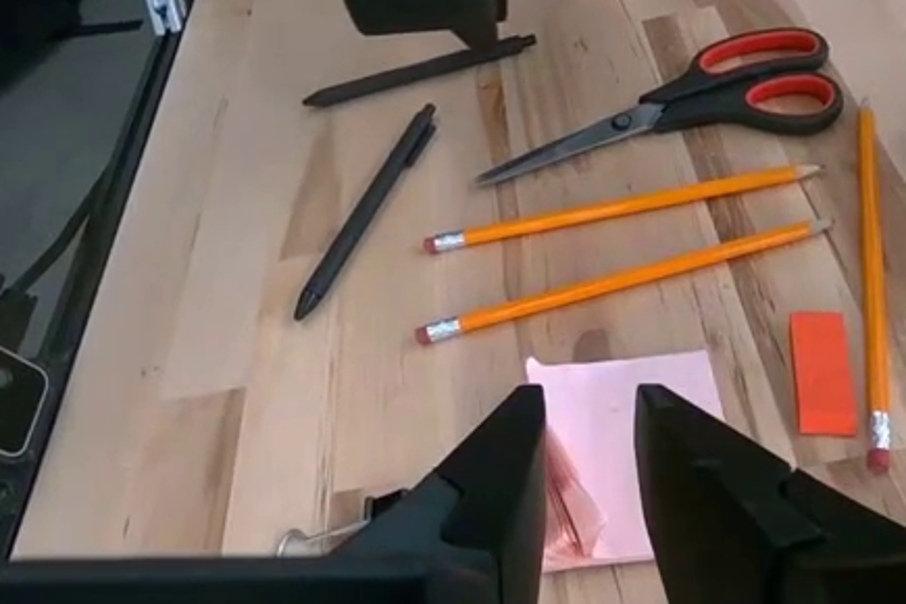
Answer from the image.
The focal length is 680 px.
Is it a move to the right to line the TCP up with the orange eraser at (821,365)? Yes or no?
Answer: Yes.
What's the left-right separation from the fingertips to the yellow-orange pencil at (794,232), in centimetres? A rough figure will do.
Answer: Right: 10 centimetres.
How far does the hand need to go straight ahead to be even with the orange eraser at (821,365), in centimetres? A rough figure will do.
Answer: 14 centimetres.
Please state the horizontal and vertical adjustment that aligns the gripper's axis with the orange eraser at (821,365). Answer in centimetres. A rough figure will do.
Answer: Right: 10 centimetres, then down: 6 centimetres.
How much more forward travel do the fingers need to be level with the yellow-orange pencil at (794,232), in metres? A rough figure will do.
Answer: 0.19 metres.
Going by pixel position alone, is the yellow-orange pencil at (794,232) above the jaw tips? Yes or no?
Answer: Yes.
